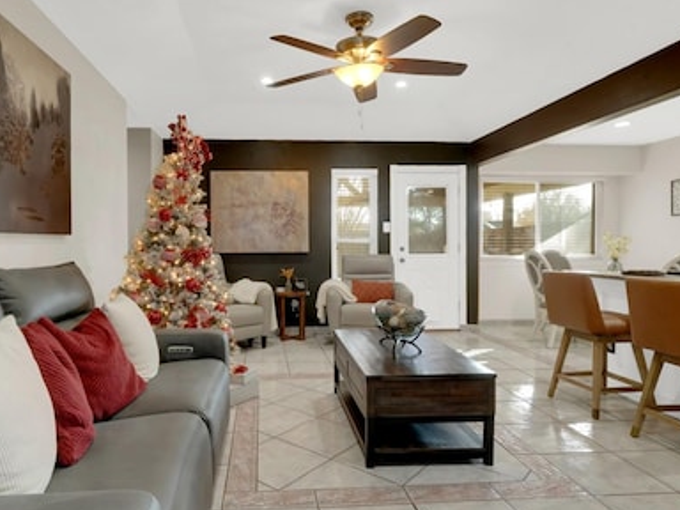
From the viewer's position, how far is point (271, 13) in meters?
2.92

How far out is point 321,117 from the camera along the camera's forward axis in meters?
5.42

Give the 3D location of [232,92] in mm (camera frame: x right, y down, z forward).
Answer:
(-1021, -1522, 4388)

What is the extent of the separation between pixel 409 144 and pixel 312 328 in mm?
2702

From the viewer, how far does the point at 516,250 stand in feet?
24.0

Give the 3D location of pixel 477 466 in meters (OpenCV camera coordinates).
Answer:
(0.66, 1.07, 2.63)

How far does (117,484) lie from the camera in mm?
1239

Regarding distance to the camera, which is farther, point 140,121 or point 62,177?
point 140,121

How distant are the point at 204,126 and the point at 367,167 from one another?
7.18ft

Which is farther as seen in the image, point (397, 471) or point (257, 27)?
point (257, 27)

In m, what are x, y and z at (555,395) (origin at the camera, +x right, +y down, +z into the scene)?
(1.51, 1.03, 3.89)

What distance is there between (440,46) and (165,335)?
2785 millimetres

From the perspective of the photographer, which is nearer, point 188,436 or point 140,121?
point 188,436

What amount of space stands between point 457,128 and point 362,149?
1.16m

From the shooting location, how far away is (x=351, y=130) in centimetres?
591

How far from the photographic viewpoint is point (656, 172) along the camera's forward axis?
7.10 meters

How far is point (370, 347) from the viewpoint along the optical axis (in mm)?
3126

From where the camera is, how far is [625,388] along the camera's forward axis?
3568mm

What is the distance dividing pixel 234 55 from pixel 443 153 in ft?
12.2

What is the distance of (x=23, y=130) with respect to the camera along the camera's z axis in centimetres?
210

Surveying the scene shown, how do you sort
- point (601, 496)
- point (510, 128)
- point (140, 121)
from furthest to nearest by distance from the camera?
point (510, 128), point (140, 121), point (601, 496)

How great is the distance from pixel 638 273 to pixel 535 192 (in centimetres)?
330

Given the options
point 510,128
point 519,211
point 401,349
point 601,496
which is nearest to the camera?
point 601,496
